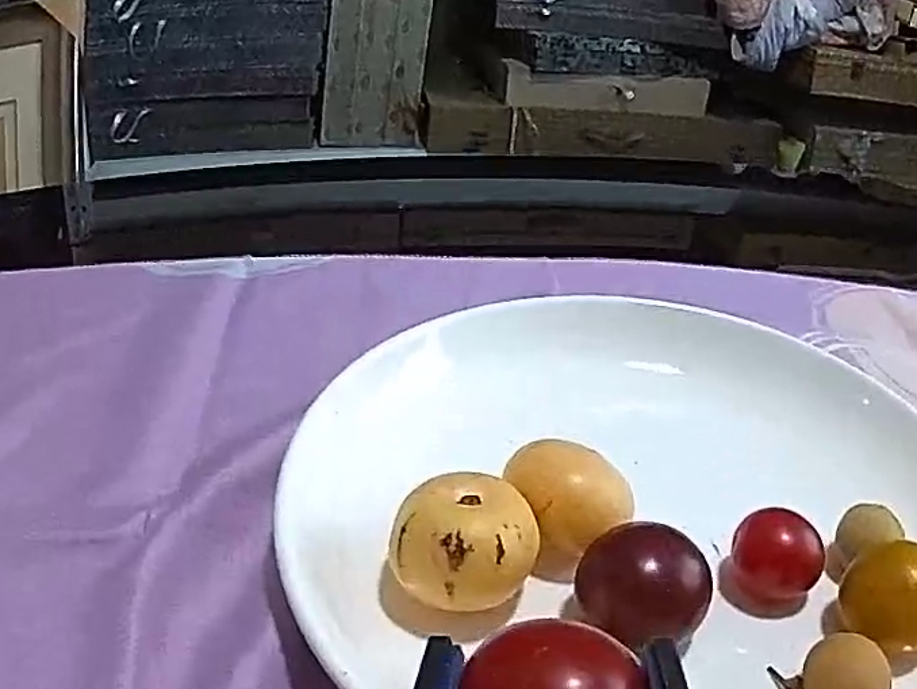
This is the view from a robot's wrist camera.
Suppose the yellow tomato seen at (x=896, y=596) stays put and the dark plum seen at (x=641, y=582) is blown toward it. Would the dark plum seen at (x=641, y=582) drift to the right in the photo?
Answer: yes
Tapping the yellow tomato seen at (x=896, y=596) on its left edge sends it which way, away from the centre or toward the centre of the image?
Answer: away from the centre
